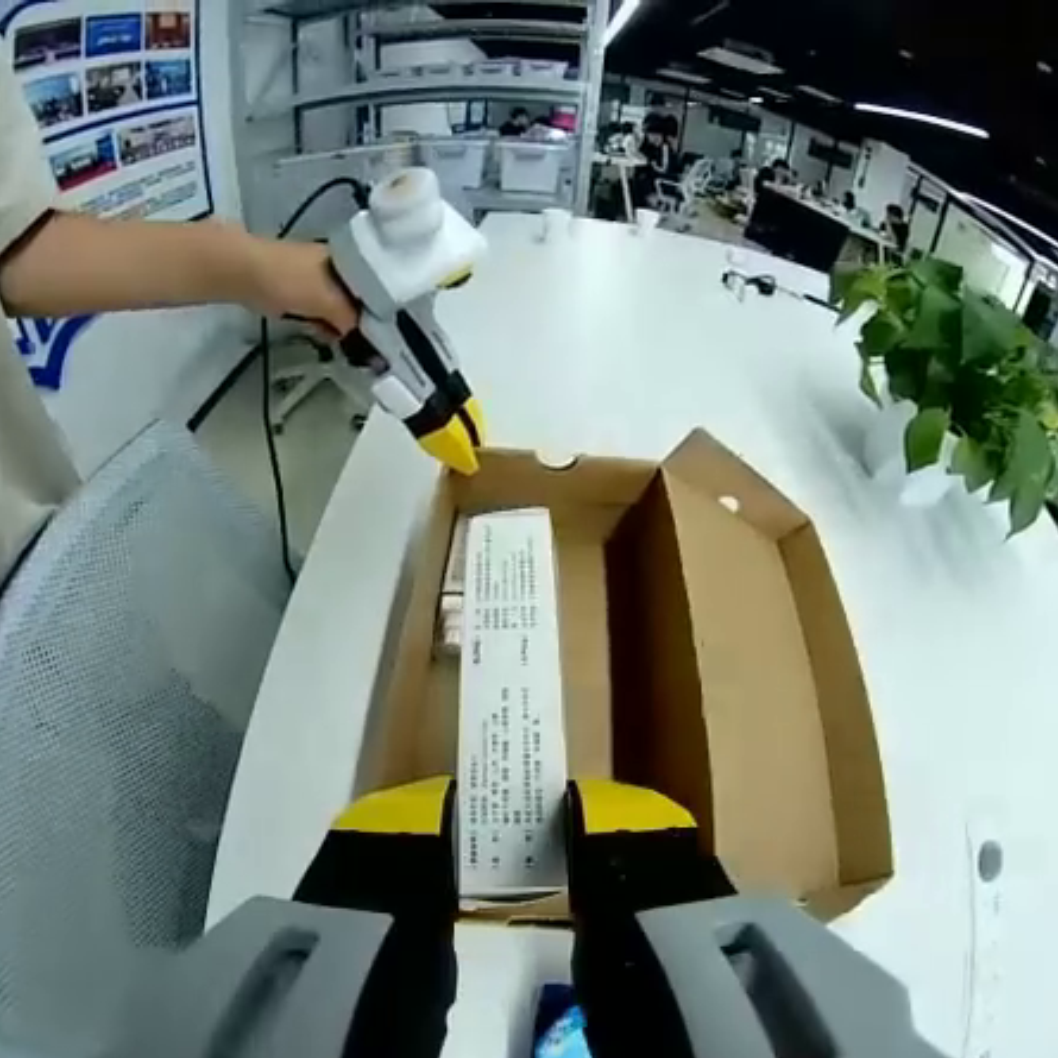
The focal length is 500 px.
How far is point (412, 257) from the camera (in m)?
0.233
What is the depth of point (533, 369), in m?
0.594
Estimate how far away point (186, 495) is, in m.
0.292
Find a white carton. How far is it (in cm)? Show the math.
Location: (512, 693)
Edges: (460, 708), (564, 708)
Apparent span = 564 - 460 = 104 px
True span ≈ 2.6 cm
Depth = focal length · true span / apparent span = 500 · 2.6 / 104 = 12.5 cm
